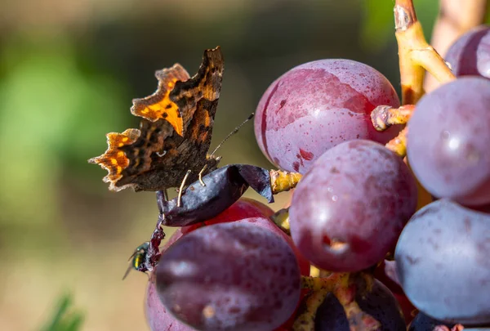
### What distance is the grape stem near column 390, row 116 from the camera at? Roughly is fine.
Approx. 14cm.

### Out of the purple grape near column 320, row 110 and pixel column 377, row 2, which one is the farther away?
Pixel column 377, row 2.

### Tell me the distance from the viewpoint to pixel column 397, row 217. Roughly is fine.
Approx. 13cm.

